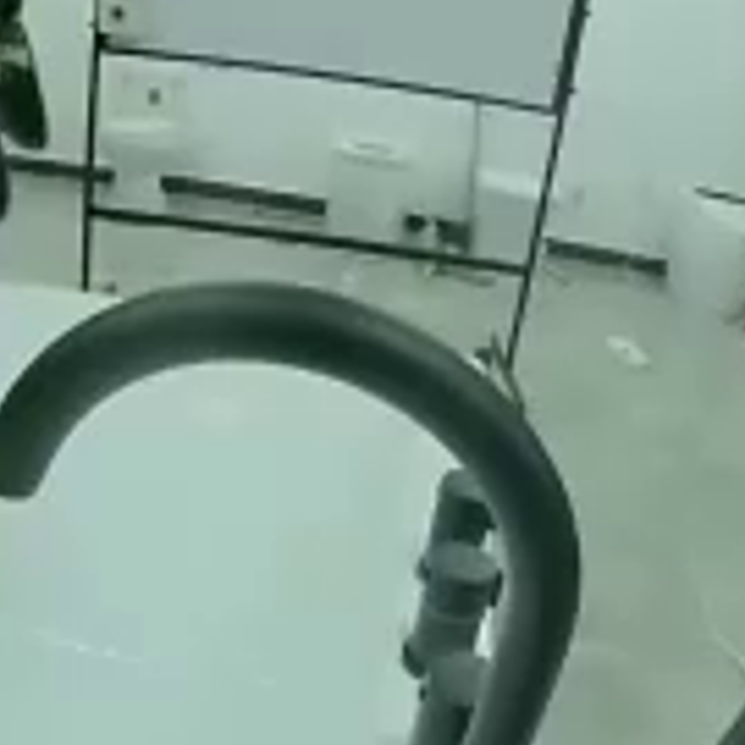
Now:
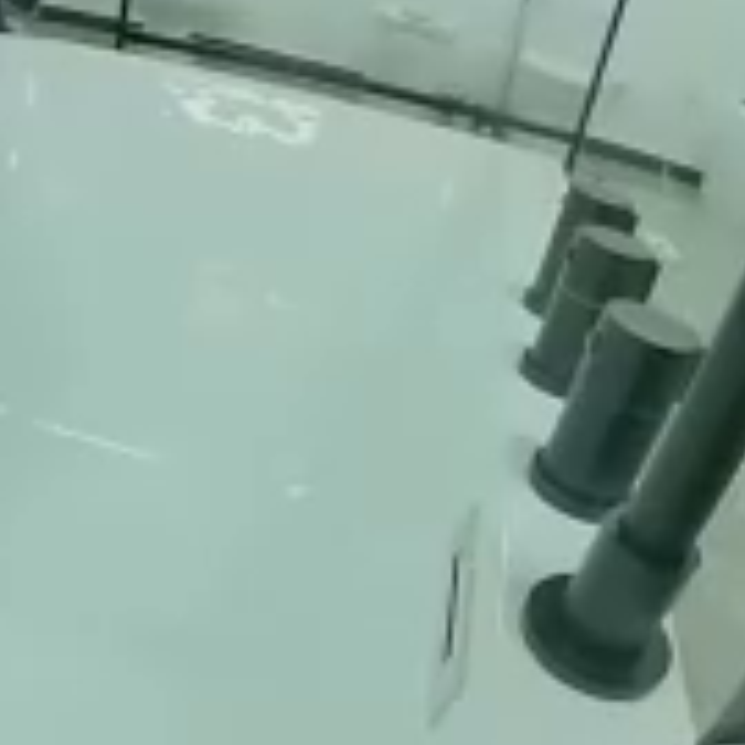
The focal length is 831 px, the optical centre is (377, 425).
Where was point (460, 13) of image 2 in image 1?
[415, 139]
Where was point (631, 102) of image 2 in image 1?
[587, 202]
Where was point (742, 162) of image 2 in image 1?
[702, 250]
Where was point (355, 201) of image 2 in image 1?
[282, 454]
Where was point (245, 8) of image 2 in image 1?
[209, 145]
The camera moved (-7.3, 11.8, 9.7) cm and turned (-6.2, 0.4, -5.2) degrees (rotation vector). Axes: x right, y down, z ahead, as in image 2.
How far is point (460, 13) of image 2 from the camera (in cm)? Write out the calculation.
Match in image 1: (415, 139)
Lens distortion: too large to triangulate
Depth by eye ≈ 336.3 cm
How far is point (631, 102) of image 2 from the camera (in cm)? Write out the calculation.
Match in image 1: (587, 202)
Lens distortion: too large to triangulate
Depth by eye ≈ 357.8 cm
